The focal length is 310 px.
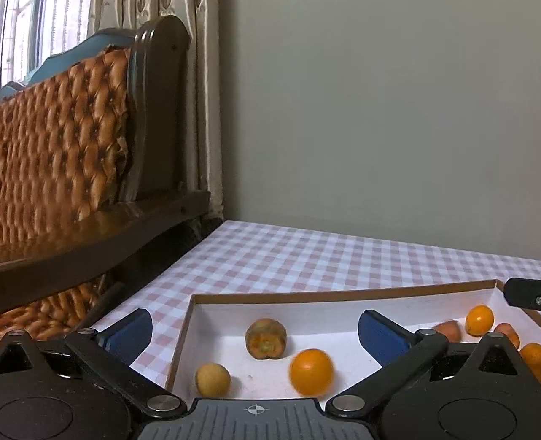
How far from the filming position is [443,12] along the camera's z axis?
409 millimetres

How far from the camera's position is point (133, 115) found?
46.4 cm

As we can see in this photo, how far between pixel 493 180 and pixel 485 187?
0.071 feet

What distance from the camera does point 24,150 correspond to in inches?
21.80

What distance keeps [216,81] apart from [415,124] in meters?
0.369

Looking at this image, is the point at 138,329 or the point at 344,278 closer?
the point at 138,329

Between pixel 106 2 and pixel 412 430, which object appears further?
pixel 106 2

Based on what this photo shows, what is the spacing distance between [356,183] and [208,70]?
34.6cm

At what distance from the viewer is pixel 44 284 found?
252mm

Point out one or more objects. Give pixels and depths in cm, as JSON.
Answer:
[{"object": "pale round fruit", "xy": [213, 379], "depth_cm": 19.8}, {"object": "shallow box", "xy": [299, 298], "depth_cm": 27.0}, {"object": "small orange", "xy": [311, 371], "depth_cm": 19.2}]

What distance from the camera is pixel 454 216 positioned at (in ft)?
1.668

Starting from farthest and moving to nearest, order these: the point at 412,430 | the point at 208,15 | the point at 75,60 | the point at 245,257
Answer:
the point at 75,60
the point at 208,15
the point at 245,257
the point at 412,430

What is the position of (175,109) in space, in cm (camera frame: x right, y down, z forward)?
(-16.9, -20.1, 52.7)

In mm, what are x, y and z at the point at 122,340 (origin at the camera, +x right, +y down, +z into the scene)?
(-53, 43, 98)

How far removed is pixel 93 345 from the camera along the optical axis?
79 mm

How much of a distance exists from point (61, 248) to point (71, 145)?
301 mm

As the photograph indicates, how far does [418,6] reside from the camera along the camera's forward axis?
42.3 centimetres

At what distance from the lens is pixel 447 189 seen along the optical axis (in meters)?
0.503
